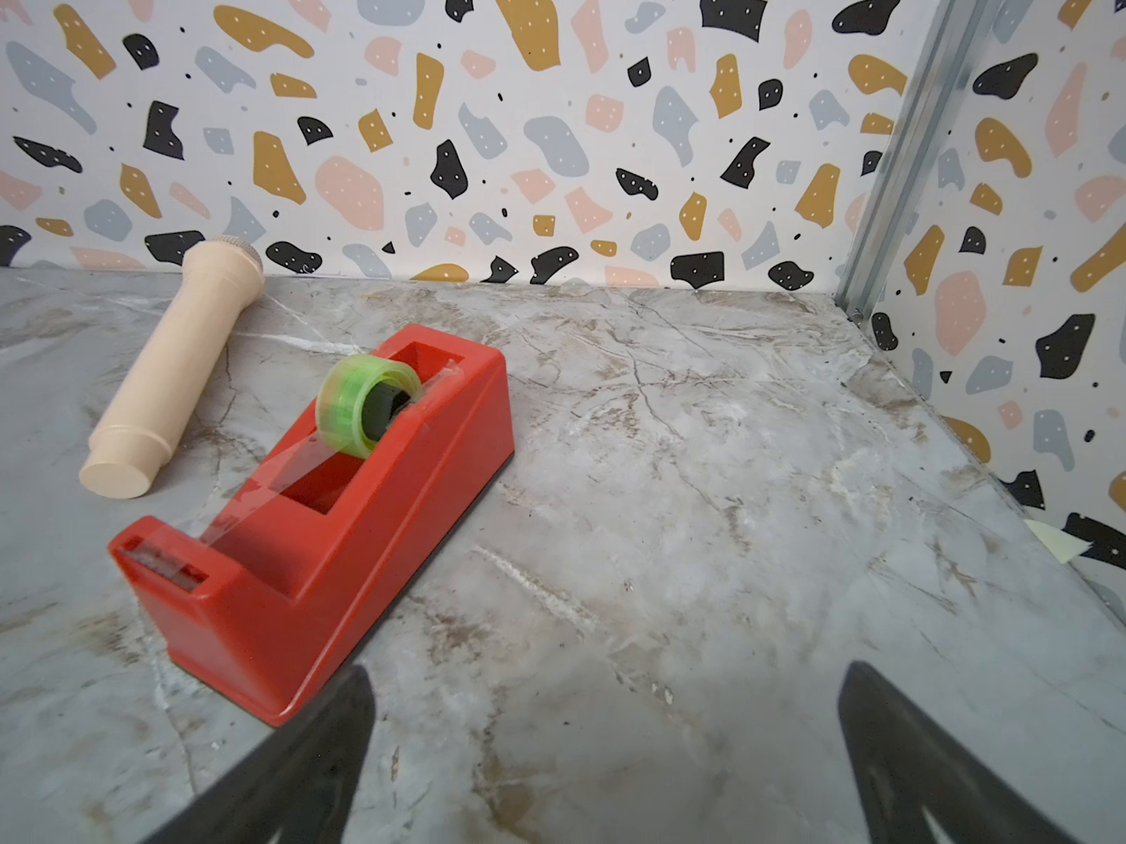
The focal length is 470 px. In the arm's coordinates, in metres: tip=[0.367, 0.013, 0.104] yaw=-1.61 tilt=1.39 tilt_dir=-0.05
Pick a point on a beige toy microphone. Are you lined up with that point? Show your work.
Beige toy microphone: at (133, 441)
Going straight down, the gripper lands at: (585, 837)
Gap right in the picture ≈ -0.225 m
Gap up in the picture ≈ 0.135 m
Picture right, in the arm's axes = (cos(yaw), sin(yaw)) = (cos(-1.61), sin(-1.61)) = (-0.039, -0.999)
Picture up, in the arm's axes = (-sin(yaw), cos(yaw)) = (0.999, -0.039)
Move = gap right × picture right + gap up × picture up = -0.225 × (-0.039, -0.999) + 0.135 × (0.999, -0.039) = (0.144, 0.220) m
Target = tip + move = (0.367, 0.013) + (0.144, 0.220) = (0.511, 0.233) m
Distance to move = √(0.144² + 0.220²) = 0.263 m
Lined up (within 0.02 m)? 0.263 ≥ 0.02, so no
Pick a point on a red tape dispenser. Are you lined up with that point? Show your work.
Red tape dispenser: at (264, 599)
Going straight down, the gripper lands at: (585, 837)
Gap right in the picture ≈ -0.102 m
Gap up in the picture ≈ 0.040 m
Picture right, in the arm's axes = (cos(yaw), sin(yaw)) = (cos(-1.61), sin(-1.61)) = (-0.039, -0.999)
Picture up, in the arm's axes = (-sin(yaw), cos(yaw)) = (0.999, -0.039)
Move = gap right × picture right + gap up × picture up = -0.102 × (-0.039, -0.999) + 0.040 × (0.999, -0.039) = (0.044, 0.100) m
Target = tip + move = (0.367, 0.013) + (0.044, 0.100) = (0.411, 0.113) m
Distance to move = √(0.044² + 0.100²) = 0.109 m
Lined up (within 0.02 m)? 0.109 ≥ 0.02, so no
